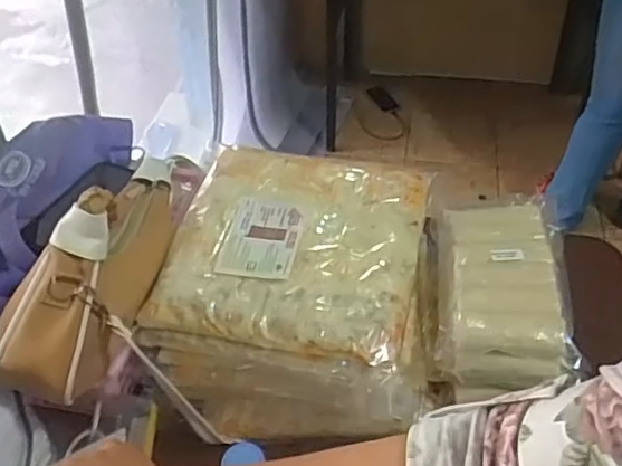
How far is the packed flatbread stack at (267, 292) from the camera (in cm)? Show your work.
Endpoints: (137, 316), (436, 314)
True span ≈ 31.7 cm
Apparent span = √((436 − 137)² + (316 − 314)²) = 299 px
Focal length ≈ 680 px
Distance from the camera = focal length × true span ÷ apparent span = 680 × 31.7 ÷ 299 = 72.1 cm
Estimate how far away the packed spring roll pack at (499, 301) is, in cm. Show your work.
Endpoints: (509, 201), (509, 391)
True span ≈ 19.9 cm
Apparent span = 391 − 201 = 190 px
Distance from the camera = focal length × true span ÷ apparent span = 680 × 19.9 ÷ 190 = 71.2 cm
